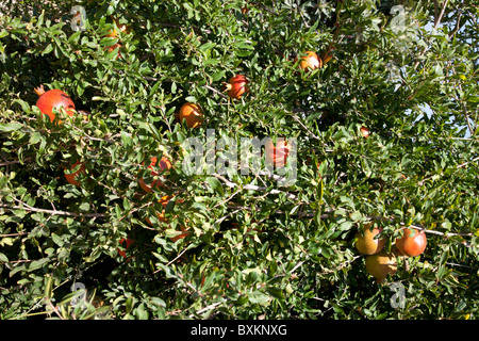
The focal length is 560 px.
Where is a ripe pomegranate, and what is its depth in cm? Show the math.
Pixel: (53, 101)
Endpoints: (35, 92), (73, 109)
Size in pixels = √((73 − 35)² + (109 − 92)²) = 42 px
True size ≈ 9.5 cm
Distance = focal length × true size / size in pixels = 560 × 9.5 / 42 = 126.7 cm
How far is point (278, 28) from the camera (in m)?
1.421
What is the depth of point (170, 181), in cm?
113.9
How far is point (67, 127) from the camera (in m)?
1.154
